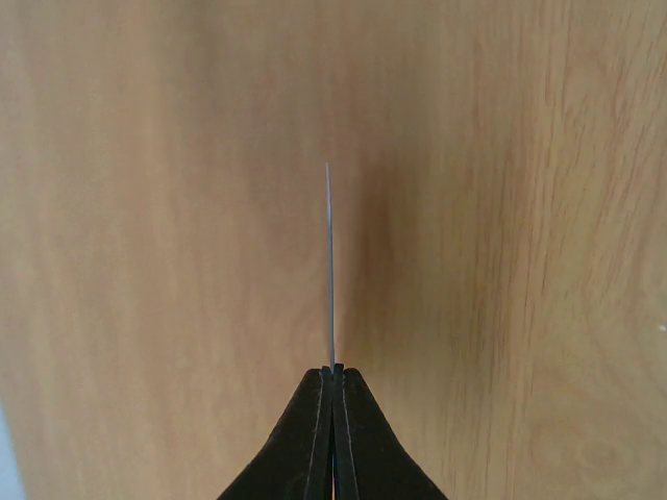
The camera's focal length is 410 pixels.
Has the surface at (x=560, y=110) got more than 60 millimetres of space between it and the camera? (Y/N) Y
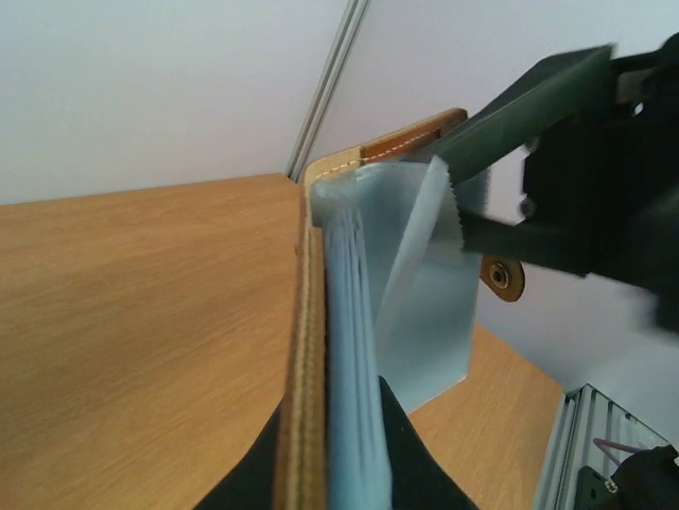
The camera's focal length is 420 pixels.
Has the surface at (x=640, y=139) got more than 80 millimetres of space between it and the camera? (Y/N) Y
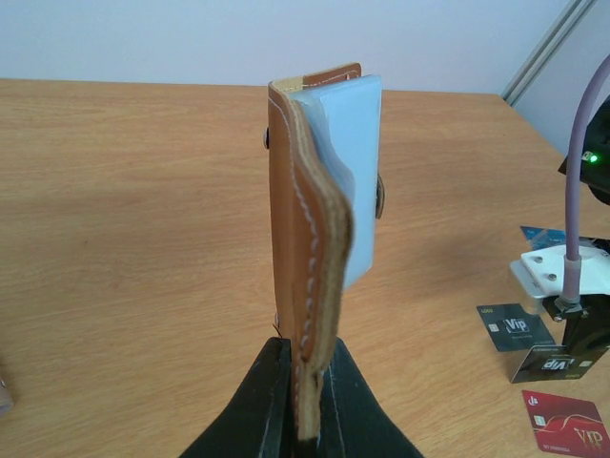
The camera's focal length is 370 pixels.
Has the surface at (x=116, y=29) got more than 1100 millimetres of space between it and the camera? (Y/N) N
